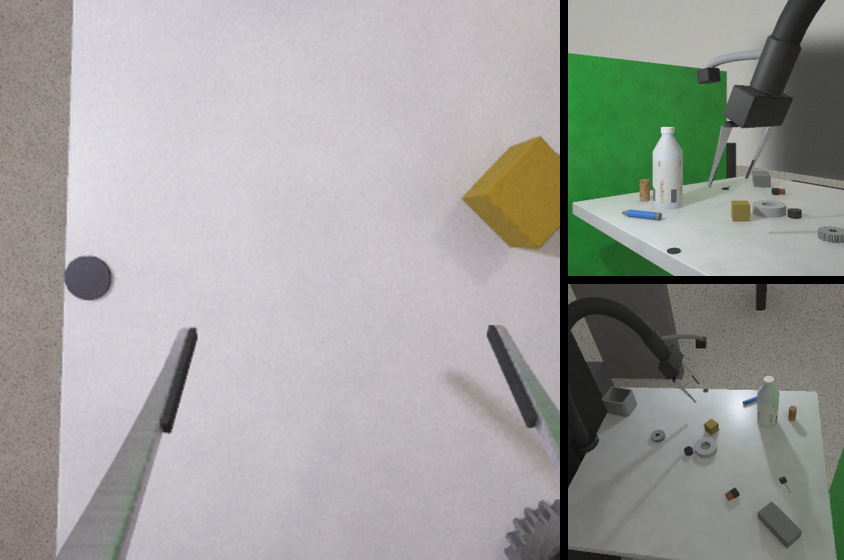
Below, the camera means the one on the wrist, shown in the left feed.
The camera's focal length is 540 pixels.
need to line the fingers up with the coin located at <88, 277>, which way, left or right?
left
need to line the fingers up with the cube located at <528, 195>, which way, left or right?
right
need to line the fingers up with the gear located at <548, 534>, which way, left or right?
right
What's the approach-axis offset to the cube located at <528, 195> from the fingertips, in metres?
0.07 metres
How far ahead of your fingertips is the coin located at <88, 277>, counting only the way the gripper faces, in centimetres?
8 centimetres
